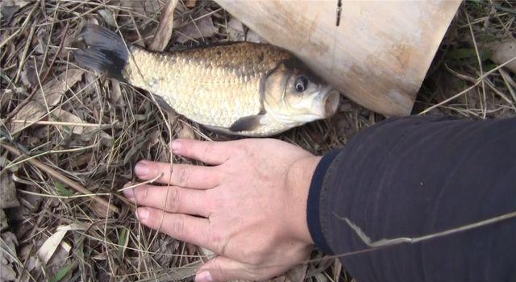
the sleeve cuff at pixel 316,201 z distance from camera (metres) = 0.759
